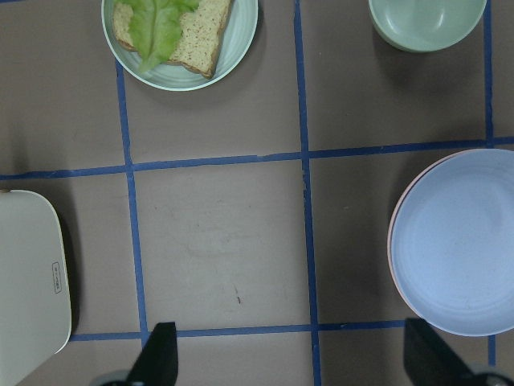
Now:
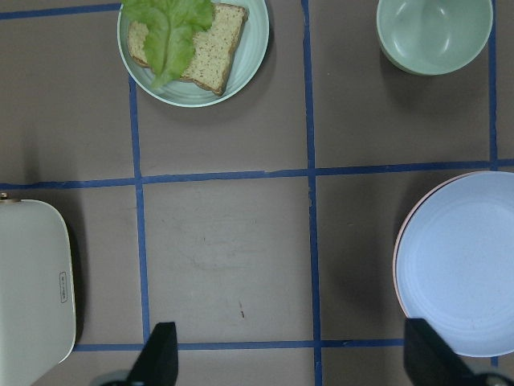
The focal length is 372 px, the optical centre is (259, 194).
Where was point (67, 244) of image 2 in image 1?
[58, 234]
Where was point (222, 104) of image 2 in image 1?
[212, 88]
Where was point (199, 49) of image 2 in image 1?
[187, 30]
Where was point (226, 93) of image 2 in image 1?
[216, 76]
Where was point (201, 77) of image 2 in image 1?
[189, 60]
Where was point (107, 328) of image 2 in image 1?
[103, 317]
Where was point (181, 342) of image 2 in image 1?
[179, 329]
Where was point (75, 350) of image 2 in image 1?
[71, 340]
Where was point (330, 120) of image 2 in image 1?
[323, 101]
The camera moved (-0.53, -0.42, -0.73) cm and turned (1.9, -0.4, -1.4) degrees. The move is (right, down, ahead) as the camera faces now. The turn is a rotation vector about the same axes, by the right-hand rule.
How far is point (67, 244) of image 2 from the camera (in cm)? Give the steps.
Match in image 1: (58, 234)
Lens distortion: small
Without the rotation = (58, 234) rotated by (-1.9, 0.4, 1.4) degrees = (60, 241)
Disparity in x = 60 - 67 = -7 px, too small to triangulate
Estimated depth ≈ 51.0 cm
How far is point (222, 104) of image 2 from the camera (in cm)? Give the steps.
Match in image 1: (212, 88)
Lens distortion: small
Without the rotation = (212, 88) rotated by (-1.9, 0.4, 1.4) degrees = (217, 100)
Disparity in x = 217 - 222 = -5 px, too small to triangulate
Estimated depth ≈ 50.9 cm
